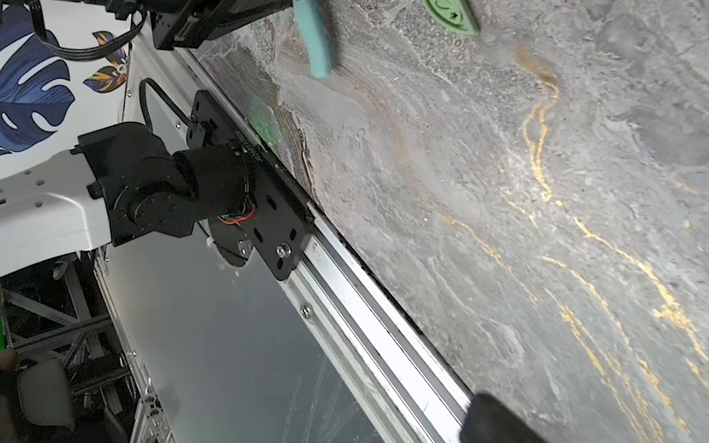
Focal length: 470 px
The point at (625, 329) and the point at (64, 198): which one is nearer to the camera?
the point at (625, 329)
How far is the point at (135, 51) to the point at (263, 74) (millimeters)? No need to be exact.
286 millimetres
Is the point at (135, 51) out past 230 millimetres from the camera?
yep
What depth does the camera see the point at (421, 223) at (millimeters)? No need to be exact.
318 millimetres
Find the depth of the point at (595, 229). I need it in millimeters. No need to be exact.
253 millimetres
distance camera the point at (263, 74)
I need it in millimeters. No need to be exact.
394 millimetres
